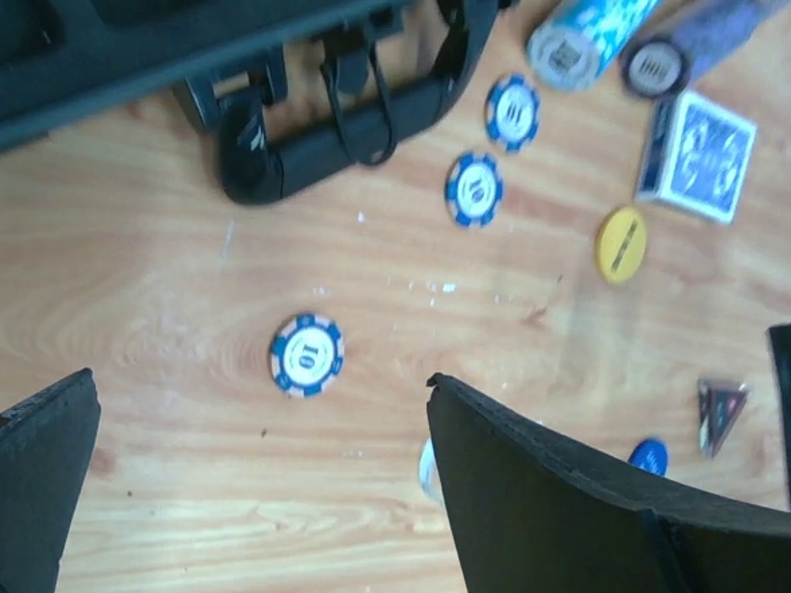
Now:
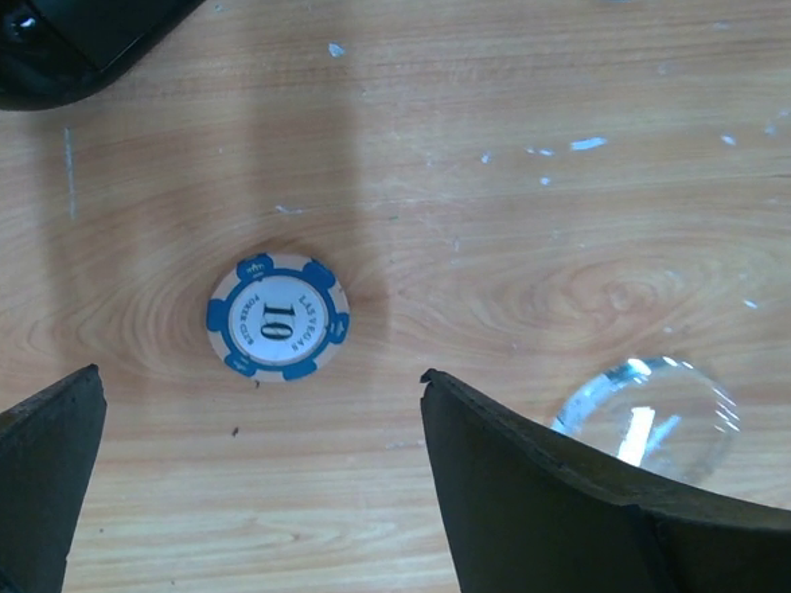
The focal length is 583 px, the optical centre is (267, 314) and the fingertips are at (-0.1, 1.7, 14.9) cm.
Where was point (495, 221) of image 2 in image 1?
[411, 318]
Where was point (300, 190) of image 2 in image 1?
[334, 282]
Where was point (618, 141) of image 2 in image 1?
[459, 289]
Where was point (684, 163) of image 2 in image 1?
[482, 305]
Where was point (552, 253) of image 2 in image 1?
[432, 341]
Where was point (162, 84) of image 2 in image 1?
[290, 212]
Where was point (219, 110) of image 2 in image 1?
[311, 232]
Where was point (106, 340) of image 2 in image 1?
[210, 353]
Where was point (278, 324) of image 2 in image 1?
[308, 357]
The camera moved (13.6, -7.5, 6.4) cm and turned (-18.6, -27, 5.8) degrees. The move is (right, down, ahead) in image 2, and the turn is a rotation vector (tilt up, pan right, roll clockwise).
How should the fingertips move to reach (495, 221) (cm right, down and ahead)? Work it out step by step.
In image 1: (411, 318)
Lens distortion: small
With the camera's turn undone = (411, 318) rotated by (18.6, 27, -5.8) degrees = (786, 51)
Shift in x = 786 − 495 = 291 px
Pixels from centre = 786 − 267 = 519 px
Depth = (focal length × move right − pixels from centre × move ahead) ÷ shift = (583 × 13.6 − 519 × 6.4) ÷ 291 = (7928.8 − 3321.6) ÷ 291 = 4607.2 ÷ 291 = 15.8 cm
Right of the camera = (x − centre x) × depth ÷ focal length = (495 − 267) × 15.8 ÷ 583 = 6.2 cm
Down from the camera = (y − centre y) × depth ÷ focal length = (221 − 314) × 15.8 ÷ 583 = -2.5 cm
From the fingertips = (right, down, depth) − fingertips = (6.2, -2.5, 15.8) − (-0.1, 1.7, 14.9) = (6.3, -4.2, 0.9) cm
Between the fingers? no
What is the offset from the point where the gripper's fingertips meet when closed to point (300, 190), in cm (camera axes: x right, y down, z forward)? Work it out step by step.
In image 1: (334, 282)
Lens distortion: small
With the camera's turn undone = (334, 282) rotated by (18.6, 27, -5.8) degrees = (661, 24)
Shift in x = 661 − 300 = 361 px
Pixels from centre = 661 − 267 = 394 px
Depth = (focal length × move right − pixels from centre × move ahead) ÷ shift = (583 × 13.6 − 394 × 6.4) ÷ 361 = (7928.8 − 2521.6) ÷ 361 = 5407.2 ÷ 361 = 15.0 cm
Right of the camera = (x − centre x) × depth ÷ focal length = (300 − 267) × 15.0 ÷ 583 = 0.8 cm
Down from the camera = (y − centre y) × depth ÷ focal length = (190 − 314) × 15.0 ÷ 583 = -3.2 cm
From the fingertips = (right, down, depth) − fingertips = (0.8, -3.2, 15.0) − (-0.1, 1.7, 14.9) = (0.9, -4.9, 0.1) cm
Between the fingers? no
